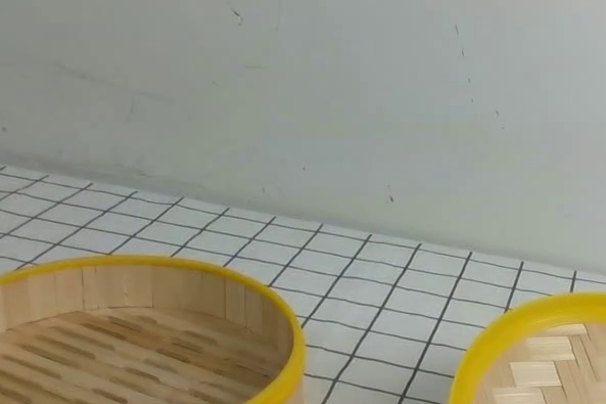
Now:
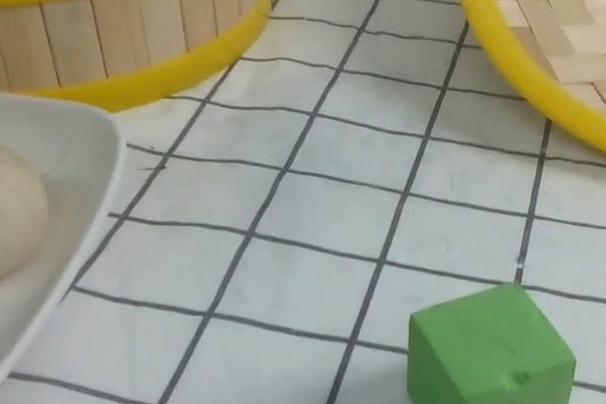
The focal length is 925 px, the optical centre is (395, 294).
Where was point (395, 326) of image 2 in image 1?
out of view
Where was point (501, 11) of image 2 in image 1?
out of view
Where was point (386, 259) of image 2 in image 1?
out of view
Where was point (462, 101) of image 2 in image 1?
out of view
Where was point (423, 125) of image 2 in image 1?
out of view
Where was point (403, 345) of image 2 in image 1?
out of view
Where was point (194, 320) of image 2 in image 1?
out of view
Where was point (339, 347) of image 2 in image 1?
out of view
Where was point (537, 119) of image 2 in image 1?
out of view
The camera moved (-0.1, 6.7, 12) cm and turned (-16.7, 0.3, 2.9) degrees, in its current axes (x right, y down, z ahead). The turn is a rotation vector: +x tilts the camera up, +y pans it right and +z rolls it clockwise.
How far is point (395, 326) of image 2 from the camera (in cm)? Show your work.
Same point in image 1: out of view, so can't triangulate
Estimated depth ≈ 30.1 cm
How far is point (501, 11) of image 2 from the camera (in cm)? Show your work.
Same point in image 1: out of view, so can't triangulate
Estimated depth ≈ 38.3 cm
